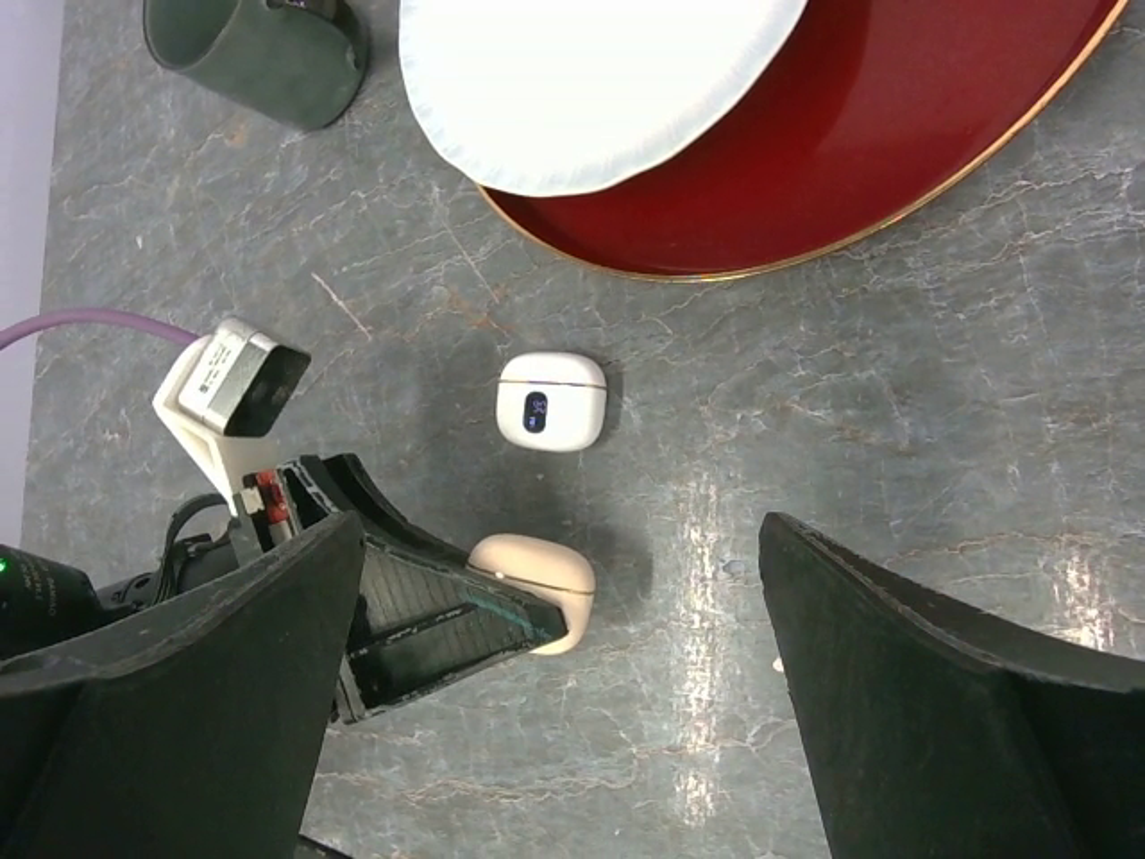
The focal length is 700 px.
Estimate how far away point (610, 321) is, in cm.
32.6
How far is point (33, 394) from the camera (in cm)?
59.6
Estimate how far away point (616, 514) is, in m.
0.318
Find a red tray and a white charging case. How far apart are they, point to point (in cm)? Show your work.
Red tray: pixel (888, 97), depth ≈ 26.8 cm
White charging case: pixel (550, 392), depth ≈ 31.2 cm
Gap across the image ≈ 17.3 cm
Depth gap = 31.2 − 26.8 = 4.4 cm
Total distance = √(gap across the image² + depth gap²) = √(17.3² + 4.4²) = 17.9 cm
